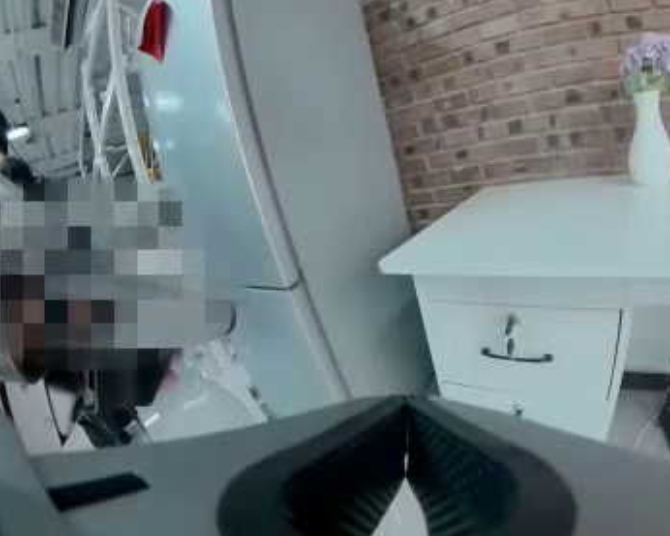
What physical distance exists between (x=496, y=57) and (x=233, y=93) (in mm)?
691

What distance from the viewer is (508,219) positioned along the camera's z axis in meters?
0.458

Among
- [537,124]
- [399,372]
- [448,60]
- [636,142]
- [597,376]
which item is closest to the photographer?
[597,376]

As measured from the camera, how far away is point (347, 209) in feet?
2.523

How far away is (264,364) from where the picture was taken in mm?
936

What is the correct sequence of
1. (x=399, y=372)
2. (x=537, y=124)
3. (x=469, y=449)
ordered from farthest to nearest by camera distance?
(x=399, y=372)
(x=537, y=124)
(x=469, y=449)

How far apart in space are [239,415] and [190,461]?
1523 mm

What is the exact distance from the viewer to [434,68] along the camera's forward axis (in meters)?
0.759

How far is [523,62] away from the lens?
1.907 ft

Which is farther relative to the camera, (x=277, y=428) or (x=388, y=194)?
(x=388, y=194)

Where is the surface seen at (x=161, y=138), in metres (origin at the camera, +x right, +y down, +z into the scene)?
(-0.512, -0.360, 0.785)

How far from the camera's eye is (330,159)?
0.719 metres

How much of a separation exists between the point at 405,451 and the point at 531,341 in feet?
1.234

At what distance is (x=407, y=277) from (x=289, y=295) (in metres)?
0.493

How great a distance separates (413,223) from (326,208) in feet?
1.510

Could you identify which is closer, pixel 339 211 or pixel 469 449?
pixel 469 449

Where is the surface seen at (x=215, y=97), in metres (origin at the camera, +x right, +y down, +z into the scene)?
(-0.249, -0.330, 0.538)

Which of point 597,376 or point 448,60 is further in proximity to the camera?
point 448,60

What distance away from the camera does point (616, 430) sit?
0.557 meters

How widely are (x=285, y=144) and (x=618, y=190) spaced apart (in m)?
0.731

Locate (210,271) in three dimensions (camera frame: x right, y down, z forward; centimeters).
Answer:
(-37.3, 1.2, 88.5)

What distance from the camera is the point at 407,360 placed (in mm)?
989

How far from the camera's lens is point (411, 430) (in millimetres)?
95
